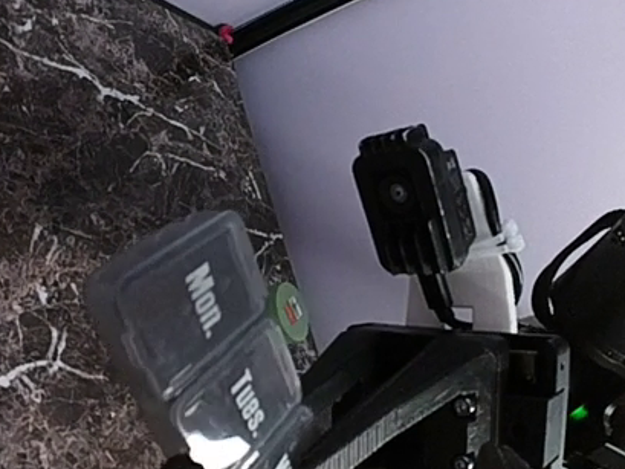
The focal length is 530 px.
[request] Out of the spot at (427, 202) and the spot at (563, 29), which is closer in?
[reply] The spot at (427, 202) is nearer.
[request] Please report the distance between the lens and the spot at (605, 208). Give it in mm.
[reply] I'd estimate 599 millimetres.
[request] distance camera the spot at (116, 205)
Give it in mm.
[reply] Maybe 424 millimetres.
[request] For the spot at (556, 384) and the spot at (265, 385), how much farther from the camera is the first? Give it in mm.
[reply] Roughly 43 millimetres farther from the camera.
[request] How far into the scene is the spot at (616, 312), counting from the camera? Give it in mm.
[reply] It's roughly 214 millimetres from the lens.
